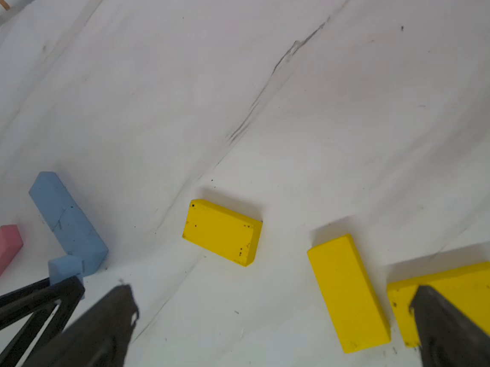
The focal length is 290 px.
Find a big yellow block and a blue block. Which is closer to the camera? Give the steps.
Big yellow block: pixel (224, 231), depth ~ 22.1 cm
Blue block: pixel (64, 217), depth ~ 28.9 cm
Depths: 22.1 < 28.9
Closer: big yellow block
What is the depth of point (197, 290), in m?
0.240
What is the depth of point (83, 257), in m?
0.271
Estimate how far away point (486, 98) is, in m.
0.181
